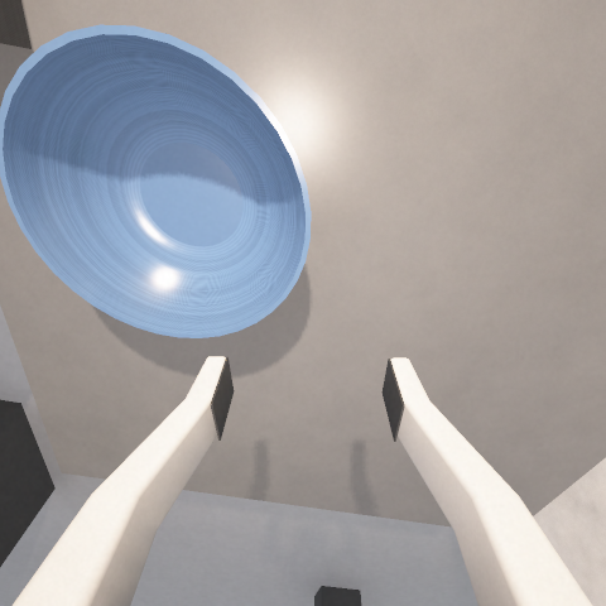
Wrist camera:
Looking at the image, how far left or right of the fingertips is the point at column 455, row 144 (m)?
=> 0.090 right
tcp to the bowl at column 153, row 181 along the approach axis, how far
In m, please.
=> 0.112
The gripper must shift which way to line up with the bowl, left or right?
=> left
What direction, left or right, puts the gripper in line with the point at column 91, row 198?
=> left
